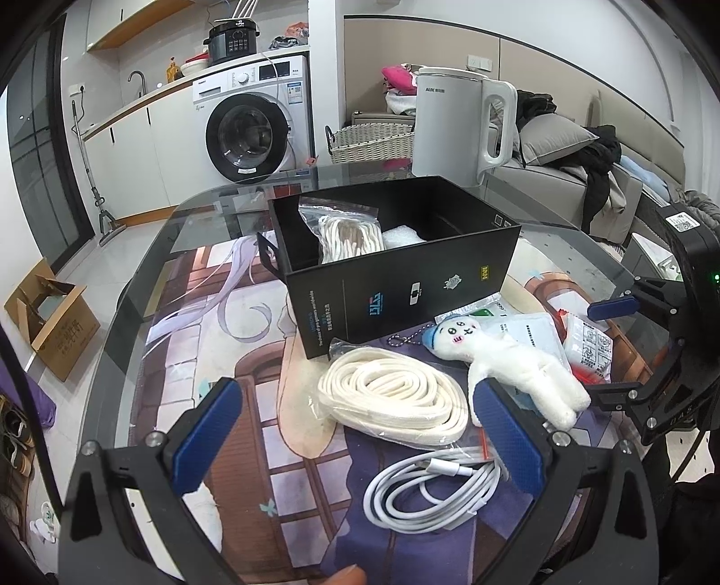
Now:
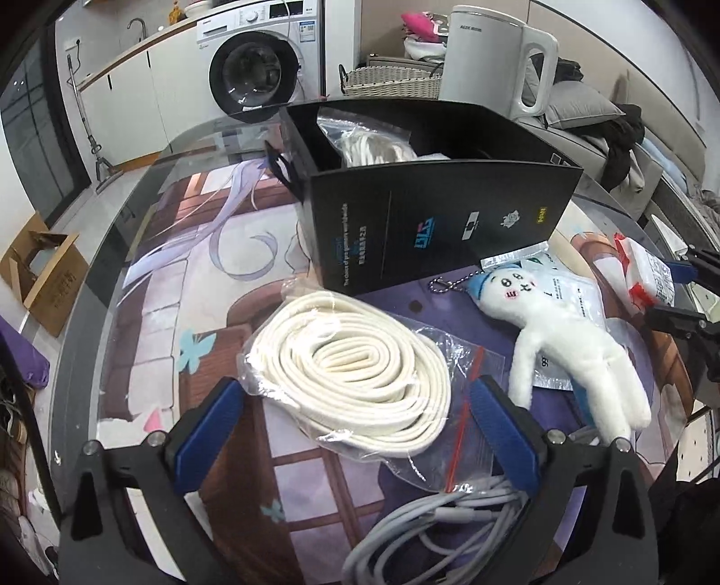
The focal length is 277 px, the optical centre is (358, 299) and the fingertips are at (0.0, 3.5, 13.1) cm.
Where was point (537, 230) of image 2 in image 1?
[485, 285]
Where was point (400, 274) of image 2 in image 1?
[363, 335]
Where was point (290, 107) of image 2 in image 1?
[276, 195]
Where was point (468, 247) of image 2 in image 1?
[419, 308]
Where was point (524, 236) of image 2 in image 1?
[473, 291]
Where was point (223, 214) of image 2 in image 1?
[227, 287]
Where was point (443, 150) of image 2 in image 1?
[407, 221]
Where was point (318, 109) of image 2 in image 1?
[299, 199]
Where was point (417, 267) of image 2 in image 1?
[376, 328]
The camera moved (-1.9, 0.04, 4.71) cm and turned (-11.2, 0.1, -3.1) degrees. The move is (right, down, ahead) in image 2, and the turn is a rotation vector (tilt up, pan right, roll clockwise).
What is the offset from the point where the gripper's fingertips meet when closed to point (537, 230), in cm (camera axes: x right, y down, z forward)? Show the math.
In image 1: (485, 285)
Lens distortion: too large to triangulate
Depth by eye ≈ 15.8 cm
Right of the camera ≈ 12.4 cm
Down from the camera ≈ -4.8 cm
From the fingertips = (right, down, depth) − fingertips = (12.4, -4.8, 15.8) − (0.0, 3.5, 13.1) = (12.4, -8.3, 2.7) cm
Between the fingers? no
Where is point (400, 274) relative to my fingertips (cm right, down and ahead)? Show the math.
In image 1: (363, 335)
Lens distortion: small
Corrected for the turn = (363, 335) rotated by (11.2, -0.1, 3.1) degrees = (362, 281)
Parallax in x = 362 − 400 = -38 px
Pixels from centre = 362 − 358 = 4 px
Depth = (focal length × move right − pixels from centre × move ahead) ÷ parallax = (277 × (-1.9) − 4 × 4.71) ÷ (-38) = (-526.3 − 18.84) ÷ (-38) = -545.14 ÷ (-38) = 14.3 cm
Right of the camera = (x − centre x) × depth ÷ focal length = (400 − 358) × 14.3 ÷ 277 = 2.2 cm
Down from the camera = (y − centre y) × depth ÷ focal length = (274 − 299) × 14.3 ÷ 277 = -1.3 cm
From the fingertips = (right, down, depth) − fingertips = (2.2, -1.3, 14.3) − (0.0, 3.5, 13.1) = (2.2, -4.8, 1.2) cm
Between the fingers? no
